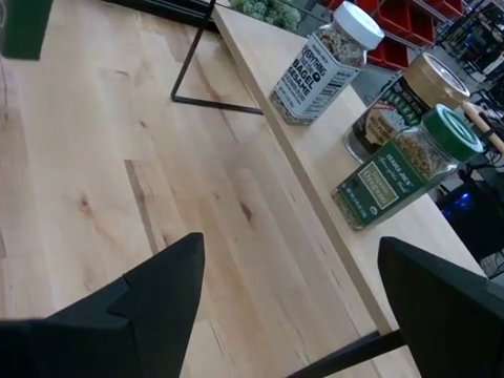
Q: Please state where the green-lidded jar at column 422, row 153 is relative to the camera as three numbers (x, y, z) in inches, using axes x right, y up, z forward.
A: 4.4, 1.0, 9.3
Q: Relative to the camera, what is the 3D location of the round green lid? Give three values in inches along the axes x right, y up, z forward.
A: 5.0, 1.4, 8.7
